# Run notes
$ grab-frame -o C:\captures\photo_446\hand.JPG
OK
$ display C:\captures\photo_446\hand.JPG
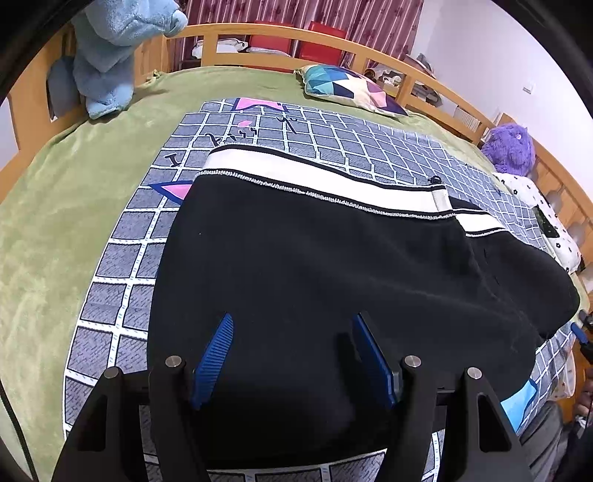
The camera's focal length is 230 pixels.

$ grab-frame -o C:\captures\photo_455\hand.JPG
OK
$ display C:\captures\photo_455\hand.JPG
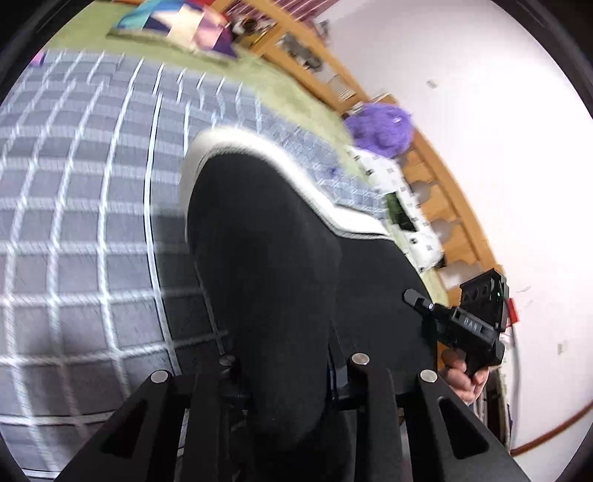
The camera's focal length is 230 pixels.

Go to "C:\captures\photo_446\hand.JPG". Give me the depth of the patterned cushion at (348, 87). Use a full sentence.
The distance between the lens and the patterned cushion at (348, 87) is 55.7 cm.
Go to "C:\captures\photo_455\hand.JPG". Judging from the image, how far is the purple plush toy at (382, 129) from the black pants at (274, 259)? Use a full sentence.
The 3D distance between the purple plush toy at (382, 129) and the black pants at (274, 259) comes to 125.8 cm.
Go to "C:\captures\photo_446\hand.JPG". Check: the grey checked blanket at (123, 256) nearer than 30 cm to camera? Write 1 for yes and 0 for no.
1
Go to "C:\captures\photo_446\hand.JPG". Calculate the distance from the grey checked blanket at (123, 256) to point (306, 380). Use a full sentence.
Between the grey checked blanket at (123, 256) and point (306, 380), the distance is 16.2 cm.
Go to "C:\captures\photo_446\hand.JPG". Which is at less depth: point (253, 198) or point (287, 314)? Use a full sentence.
In the depth comparison of point (253, 198) and point (287, 314), the closer one is point (287, 314).
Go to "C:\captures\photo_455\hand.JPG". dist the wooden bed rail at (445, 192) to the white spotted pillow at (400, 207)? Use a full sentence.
The actual distance between the wooden bed rail at (445, 192) and the white spotted pillow at (400, 207) is close to 43.4 cm.
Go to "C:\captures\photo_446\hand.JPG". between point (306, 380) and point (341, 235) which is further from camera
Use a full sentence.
In terms of distance to the camera, between point (306, 380) and point (341, 235) the larger belongs to point (341, 235).
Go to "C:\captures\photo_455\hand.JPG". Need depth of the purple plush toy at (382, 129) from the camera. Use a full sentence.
The camera sees the purple plush toy at (382, 129) at a depth of 102.3 cm.
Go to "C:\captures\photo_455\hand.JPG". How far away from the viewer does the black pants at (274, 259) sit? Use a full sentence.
The z-distance from the camera to the black pants at (274, 259) is 9.2 cm.
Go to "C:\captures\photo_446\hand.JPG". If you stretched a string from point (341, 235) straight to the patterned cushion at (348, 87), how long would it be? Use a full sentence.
Point (341, 235) and the patterned cushion at (348, 87) are 66.2 cm apart.
